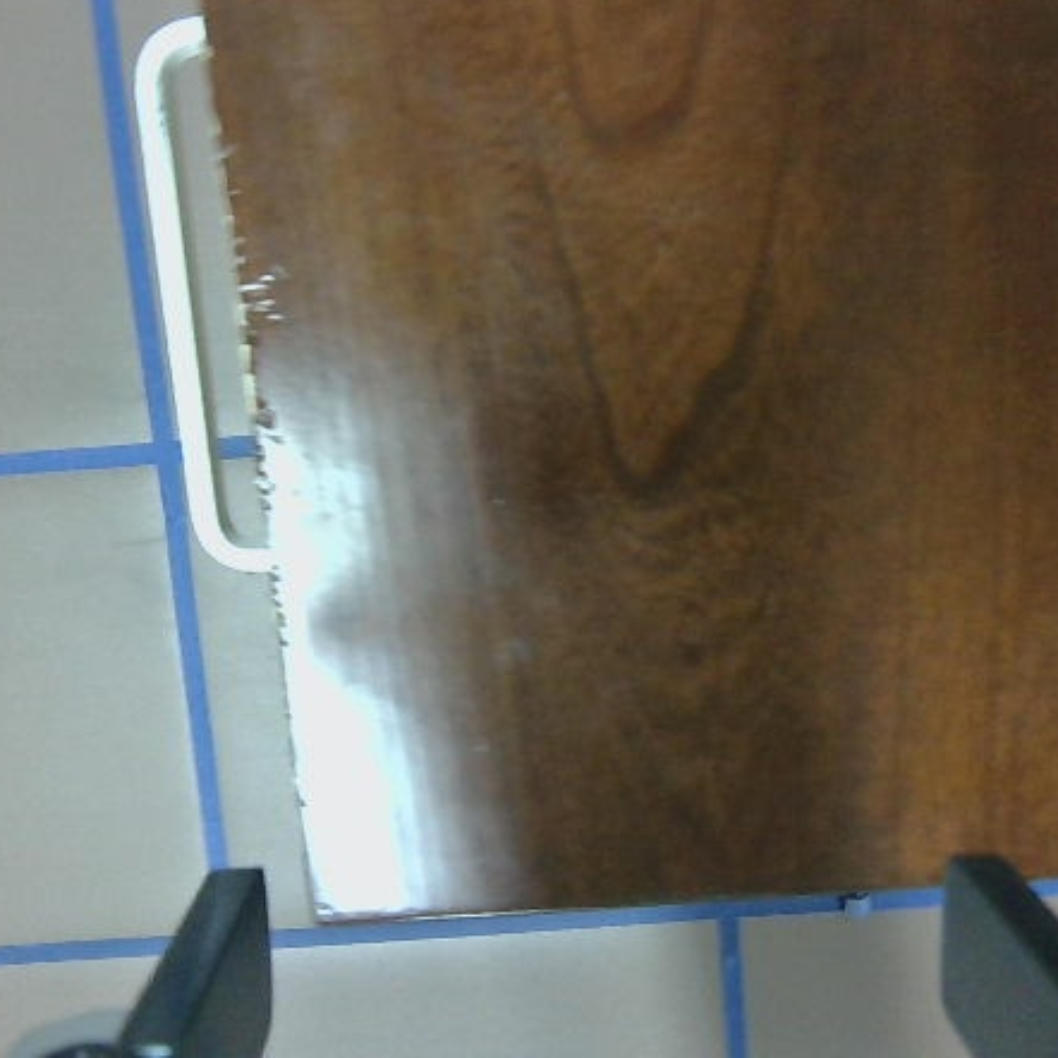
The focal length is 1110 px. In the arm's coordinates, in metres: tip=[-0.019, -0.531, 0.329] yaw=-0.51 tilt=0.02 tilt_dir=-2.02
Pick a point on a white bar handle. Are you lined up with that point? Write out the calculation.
White bar handle: pixel (178, 41)
Where the gripper would land: (561, 637)
Offset right in the image ≈ -0.111 m
Offset up in the image ≈ 0.173 m
Image right, in the arm's axes = (cos(yaw), sin(yaw)) = (cos(-0.51), sin(-0.51)) = (0.873, -0.488)
Image up, in the arm's axes = (-sin(yaw), cos(yaw)) = (0.488, 0.873)
Move = offset right * image right + offset up * image up = -0.111 * (0.873, -0.488) + 0.173 * (0.488, 0.873) = (-0.012, 0.205) m
Goal = tip + move = (-0.019, -0.531) + (-0.012, 0.205) = (-0.031, -0.326) m
Length of the move = sqrt((-0.012)^2 + 0.205^2) = 0.205 m
Lined up (within 0.02 m)? 0.205 >= 0.02, so no
